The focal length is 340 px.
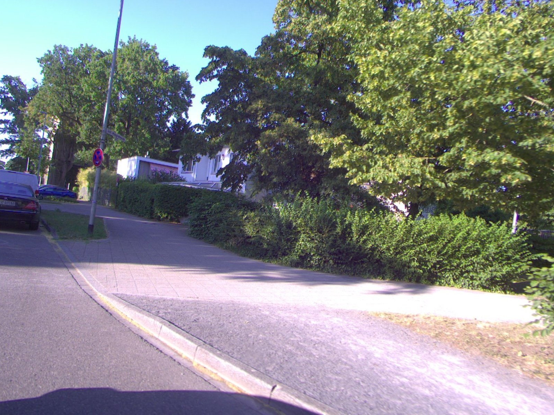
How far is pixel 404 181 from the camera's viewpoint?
522 centimetres

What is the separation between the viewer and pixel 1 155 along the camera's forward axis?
231ft

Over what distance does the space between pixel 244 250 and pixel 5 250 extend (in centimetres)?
614

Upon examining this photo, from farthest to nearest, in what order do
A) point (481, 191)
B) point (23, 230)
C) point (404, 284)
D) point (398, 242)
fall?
point (23, 230) → point (398, 242) → point (404, 284) → point (481, 191)

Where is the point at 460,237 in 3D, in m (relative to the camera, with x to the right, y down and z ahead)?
(5.35, 0.83, 9.85)

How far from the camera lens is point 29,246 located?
27.8 feet

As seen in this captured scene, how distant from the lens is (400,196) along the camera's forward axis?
20.4 ft

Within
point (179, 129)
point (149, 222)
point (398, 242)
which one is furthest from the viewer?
point (179, 129)

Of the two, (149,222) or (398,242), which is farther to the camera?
(149,222)

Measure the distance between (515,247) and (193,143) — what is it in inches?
495

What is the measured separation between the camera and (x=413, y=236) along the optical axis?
10.3 metres

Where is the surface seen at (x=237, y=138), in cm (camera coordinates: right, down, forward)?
(-147, -247, 1274)

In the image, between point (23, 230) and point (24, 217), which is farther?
point (23, 230)

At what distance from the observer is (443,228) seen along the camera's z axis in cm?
1027

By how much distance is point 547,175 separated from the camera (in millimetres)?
5259

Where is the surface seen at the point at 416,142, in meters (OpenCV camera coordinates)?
(2.00, -0.90, 4.90)

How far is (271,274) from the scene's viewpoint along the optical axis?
8.58 m

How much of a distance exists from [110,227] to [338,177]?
10.7 meters

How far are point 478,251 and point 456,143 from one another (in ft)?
23.3

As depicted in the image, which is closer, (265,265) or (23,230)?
(265,265)

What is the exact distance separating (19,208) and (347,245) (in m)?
9.70

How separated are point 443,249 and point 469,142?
6442mm

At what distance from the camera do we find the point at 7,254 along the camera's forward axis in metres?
7.19
